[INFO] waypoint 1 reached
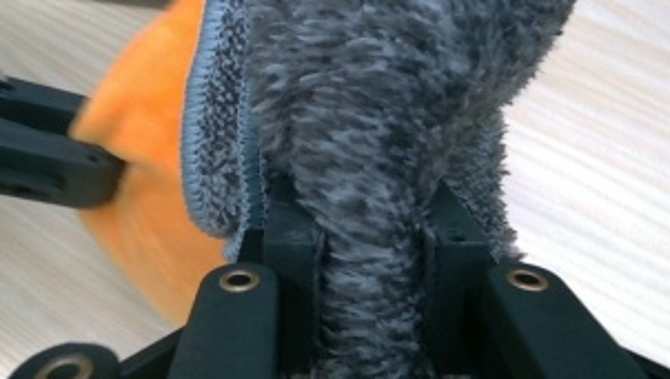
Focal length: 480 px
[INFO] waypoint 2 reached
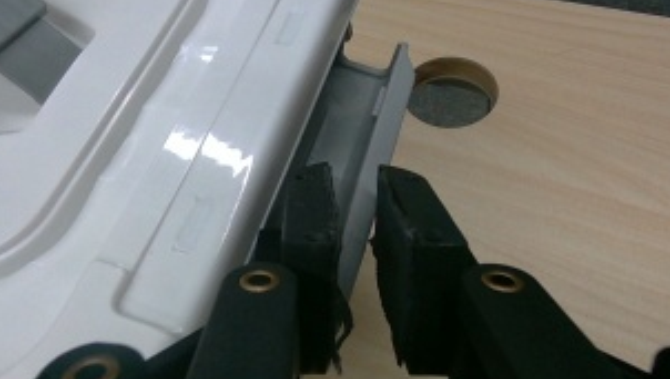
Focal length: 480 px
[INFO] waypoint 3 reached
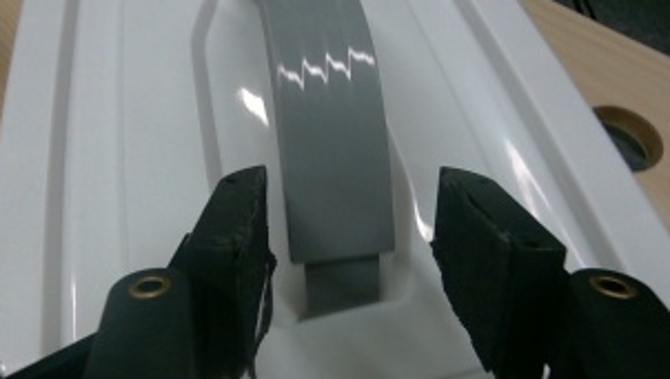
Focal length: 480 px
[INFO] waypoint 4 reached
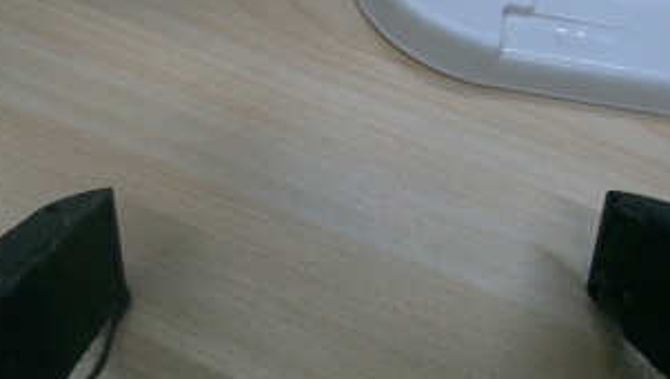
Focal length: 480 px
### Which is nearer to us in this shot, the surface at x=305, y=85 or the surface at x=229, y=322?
the surface at x=229, y=322

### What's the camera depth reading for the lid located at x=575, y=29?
115 mm

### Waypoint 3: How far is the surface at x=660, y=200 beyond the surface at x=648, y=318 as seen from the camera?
216 mm

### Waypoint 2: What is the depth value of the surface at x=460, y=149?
243 mm

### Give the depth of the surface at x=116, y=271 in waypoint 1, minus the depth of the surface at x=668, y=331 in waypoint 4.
141 mm

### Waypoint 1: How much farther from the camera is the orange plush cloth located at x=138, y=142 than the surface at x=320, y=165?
46 mm

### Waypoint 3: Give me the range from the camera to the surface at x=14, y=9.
355 mm

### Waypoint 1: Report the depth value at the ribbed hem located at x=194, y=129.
90 mm

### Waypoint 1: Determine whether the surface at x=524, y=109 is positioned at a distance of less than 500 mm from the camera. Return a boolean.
true

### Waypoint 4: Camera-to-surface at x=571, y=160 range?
113 mm

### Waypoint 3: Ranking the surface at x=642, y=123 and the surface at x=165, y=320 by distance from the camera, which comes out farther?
the surface at x=642, y=123

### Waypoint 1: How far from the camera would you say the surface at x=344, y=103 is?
76 mm

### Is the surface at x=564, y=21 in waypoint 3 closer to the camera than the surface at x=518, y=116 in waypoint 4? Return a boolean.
false

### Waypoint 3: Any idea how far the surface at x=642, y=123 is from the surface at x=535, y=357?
288 mm

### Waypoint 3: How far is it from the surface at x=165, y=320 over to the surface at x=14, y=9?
404 mm

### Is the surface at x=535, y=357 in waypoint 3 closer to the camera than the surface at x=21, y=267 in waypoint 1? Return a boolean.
true

